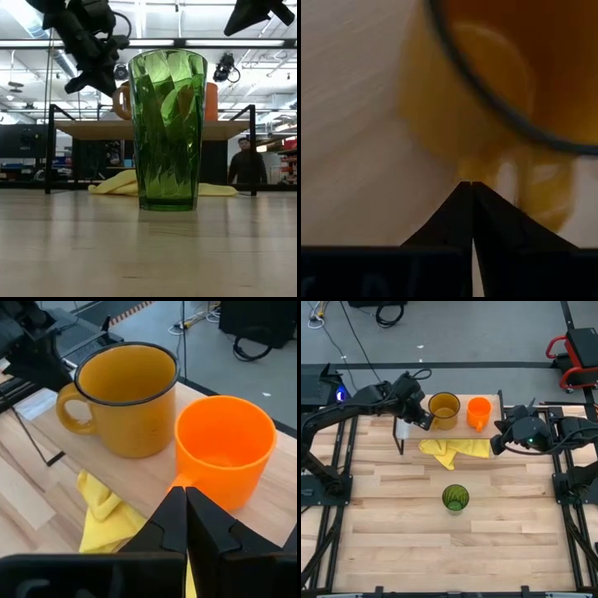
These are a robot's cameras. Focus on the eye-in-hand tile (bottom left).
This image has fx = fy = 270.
In camera coordinates, the orange mug near (225,449) has a depth of 29.7 cm.
Compared with the fingertips, the orange mug near (225,449) sits off to the side by 5.6 cm to the right.
